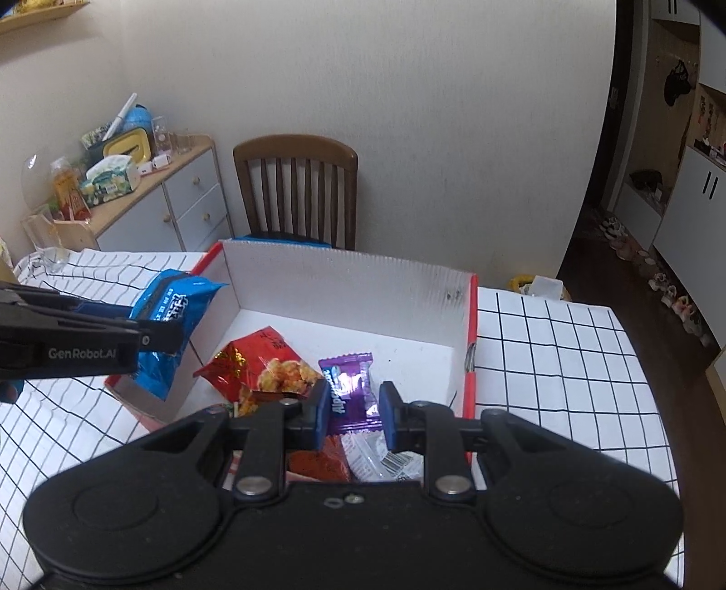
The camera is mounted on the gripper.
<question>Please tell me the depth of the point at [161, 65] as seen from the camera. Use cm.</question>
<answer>78 centimeters</answer>
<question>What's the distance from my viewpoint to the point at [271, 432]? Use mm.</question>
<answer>78 millimeters</answer>
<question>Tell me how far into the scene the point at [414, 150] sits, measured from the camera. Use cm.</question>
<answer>95 centimeters</answer>
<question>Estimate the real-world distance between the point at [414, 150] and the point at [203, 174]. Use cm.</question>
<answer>68 centimeters</answer>
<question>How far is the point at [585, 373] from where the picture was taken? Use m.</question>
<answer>0.34 meters</answer>
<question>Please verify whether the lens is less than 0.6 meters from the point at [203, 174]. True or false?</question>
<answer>false</answer>
